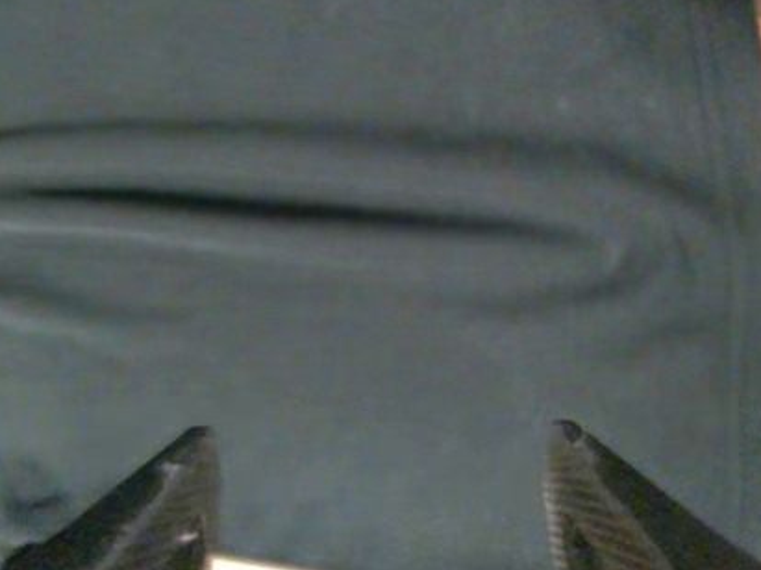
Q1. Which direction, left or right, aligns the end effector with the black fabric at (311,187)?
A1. left

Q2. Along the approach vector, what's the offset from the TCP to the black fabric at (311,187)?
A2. 17.6 cm

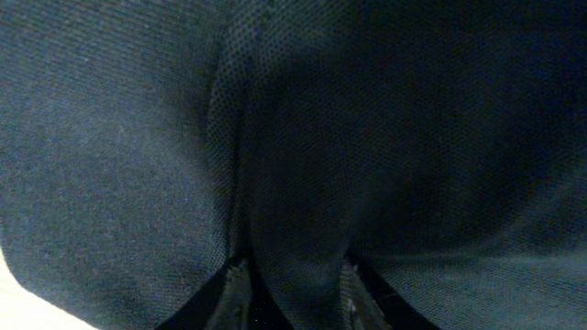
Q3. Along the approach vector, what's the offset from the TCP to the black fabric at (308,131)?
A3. 1.1 cm

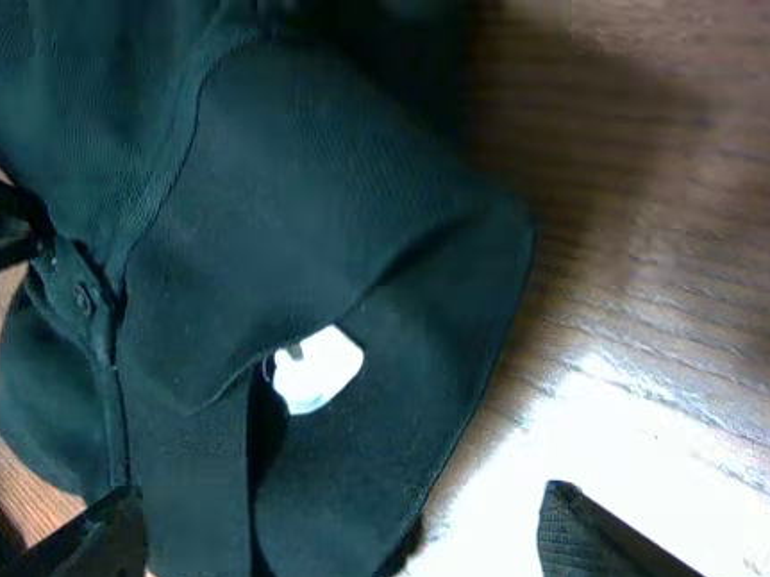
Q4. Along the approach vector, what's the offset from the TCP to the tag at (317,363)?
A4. 6.8 cm

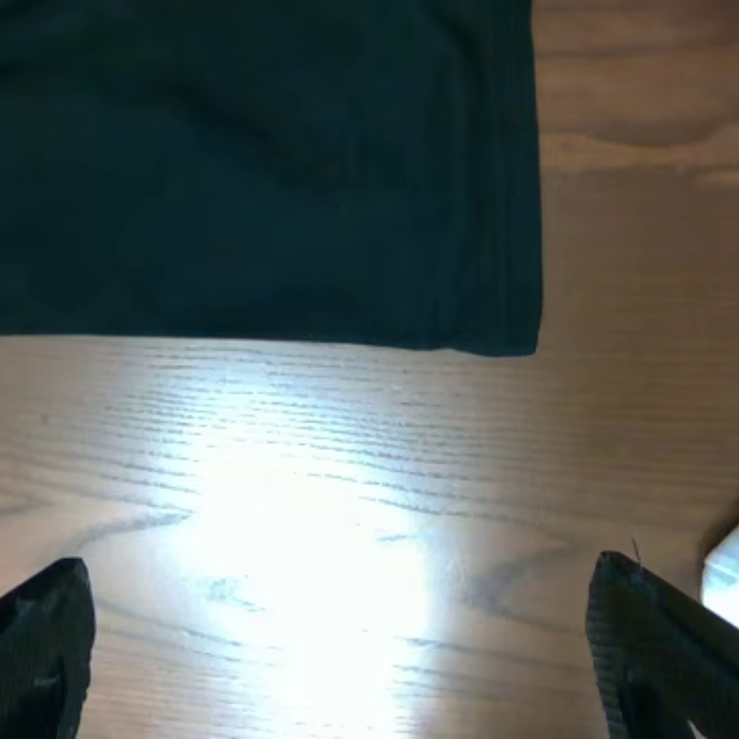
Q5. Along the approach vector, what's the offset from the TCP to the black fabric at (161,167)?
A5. 24.4 cm

